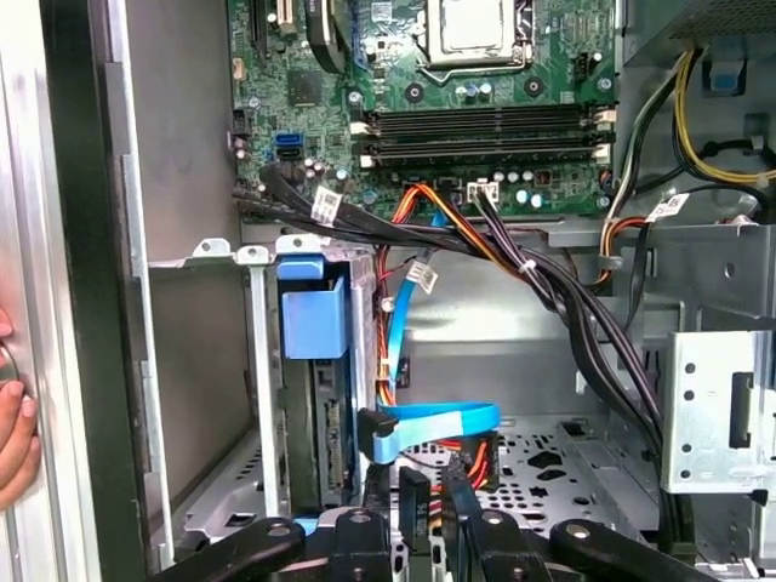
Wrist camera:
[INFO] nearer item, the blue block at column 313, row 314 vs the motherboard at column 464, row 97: blue block
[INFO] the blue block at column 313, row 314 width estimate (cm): 2.4
